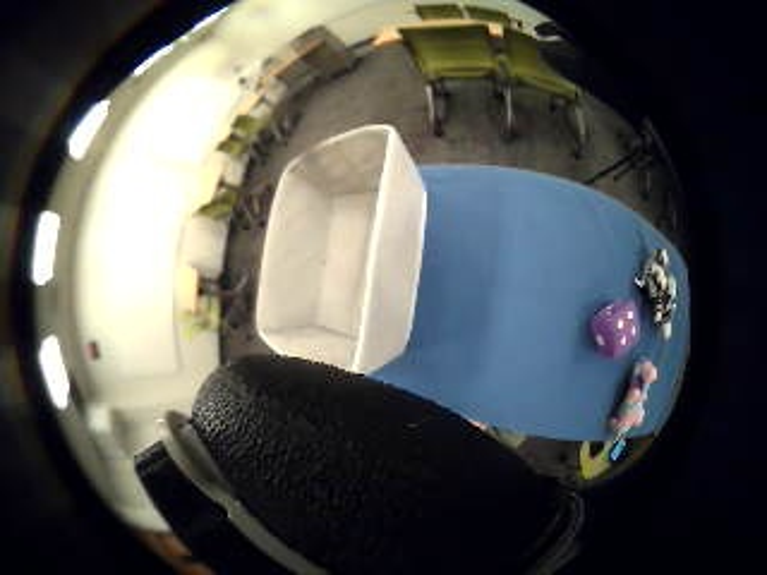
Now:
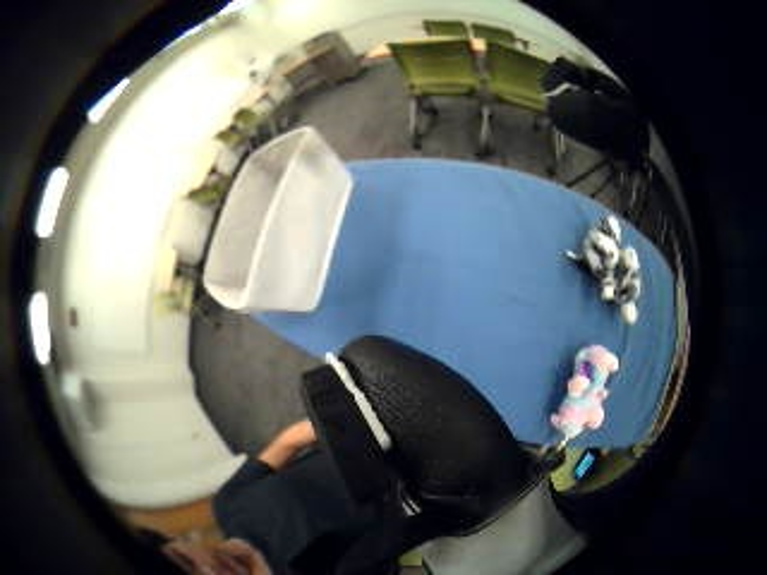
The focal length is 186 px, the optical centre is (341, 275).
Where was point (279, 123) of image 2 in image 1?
[281, 125]
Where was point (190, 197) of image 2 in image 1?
[202, 213]
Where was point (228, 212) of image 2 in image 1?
[276, 244]
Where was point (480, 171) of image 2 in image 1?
[559, 183]
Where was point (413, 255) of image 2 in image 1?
[511, 283]
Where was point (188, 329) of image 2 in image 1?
[218, 345]
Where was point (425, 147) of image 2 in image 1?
[449, 134]
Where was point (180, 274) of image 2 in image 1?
[204, 292]
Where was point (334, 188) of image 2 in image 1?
[415, 205]
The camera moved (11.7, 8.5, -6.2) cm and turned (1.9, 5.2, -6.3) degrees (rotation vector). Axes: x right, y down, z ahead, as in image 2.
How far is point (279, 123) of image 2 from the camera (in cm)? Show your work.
In image 1: (281, 125)
Lens distortion: too large to triangulate
Estimated depth ≈ 214.4 cm
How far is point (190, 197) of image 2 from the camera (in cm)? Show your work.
In image 1: (202, 213)
Lens distortion: too large to triangulate
Estimated depth ≈ 182.8 cm
